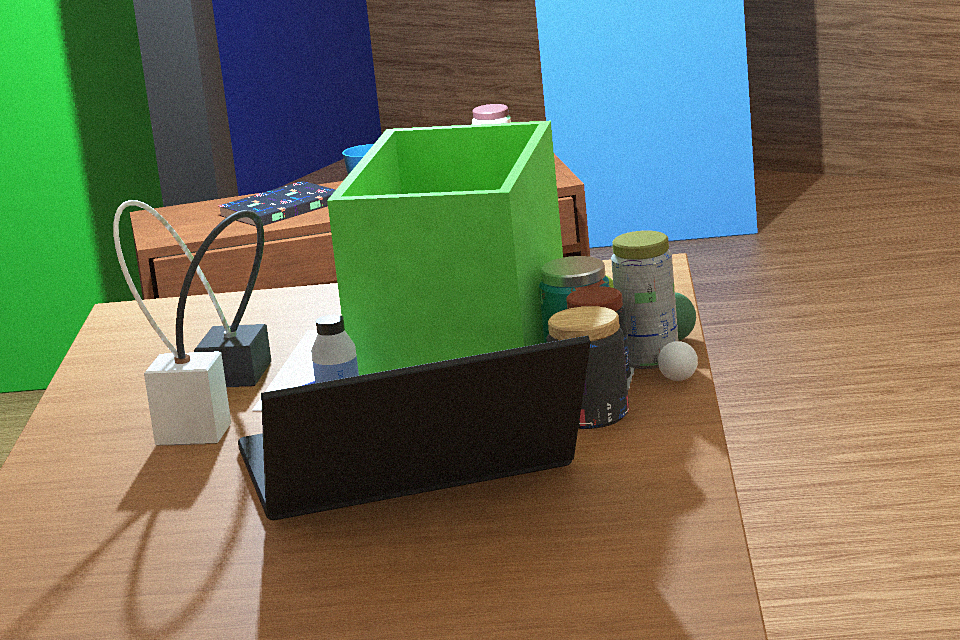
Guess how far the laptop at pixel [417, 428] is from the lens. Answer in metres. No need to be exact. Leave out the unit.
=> 2.2
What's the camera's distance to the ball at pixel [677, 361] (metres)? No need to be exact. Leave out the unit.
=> 2.4
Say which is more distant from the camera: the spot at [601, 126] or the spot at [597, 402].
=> spot at [601, 126]
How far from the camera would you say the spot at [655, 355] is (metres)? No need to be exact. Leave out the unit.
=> 2.5
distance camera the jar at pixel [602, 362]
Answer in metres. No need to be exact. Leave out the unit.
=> 2.3
